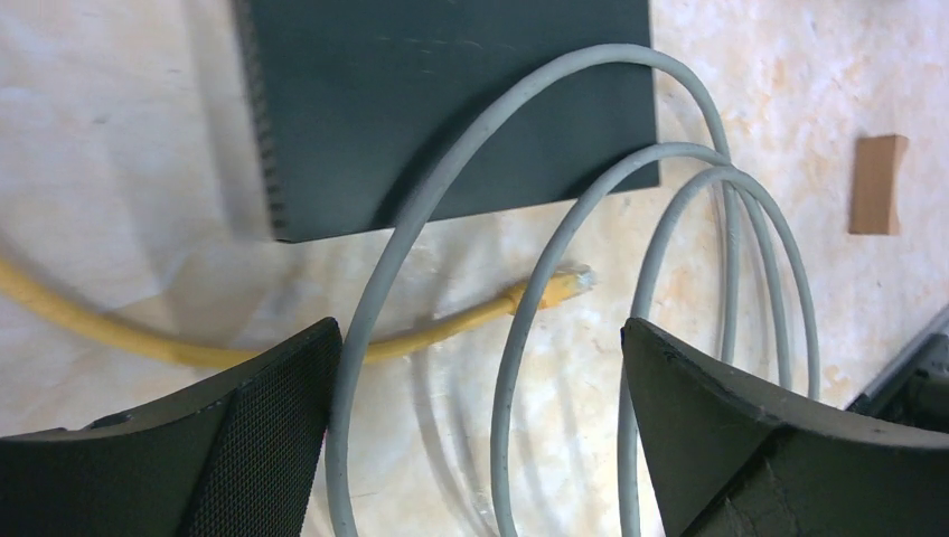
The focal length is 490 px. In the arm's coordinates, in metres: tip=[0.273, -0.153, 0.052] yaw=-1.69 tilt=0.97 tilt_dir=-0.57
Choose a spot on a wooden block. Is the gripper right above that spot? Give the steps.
Wooden block: at (874, 220)
Spot straight below the gripper: (425, 317)
Gap right in the image: about 0.371 m
Gap up in the image: about 0.050 m
Image right, in the arm's axes = (cos(yaw), sin(yaw)) = (cos(-1.69), sin(-1.69)) = (-0.119, -0.993)
Image up, in the arm's axes = (-sin(yaw), cos(yaw)) = (0.993, -0.119)
Move = gap right * image right + gap up * image up = 0.371 * (-0.119, -0.993) + 0.050 * (0.993, -0.119) = (0.006, -0.374) m
New position = tip + move = (0.273, -0.153) + (0.006, -0.374) = (0.279, -0.527) m
Distance to move = sqrt(0.006^2 + (-0.374)^2) = 0.374 m
Lined up (within 0.02 m)? 0.374 >= 0.02, so no
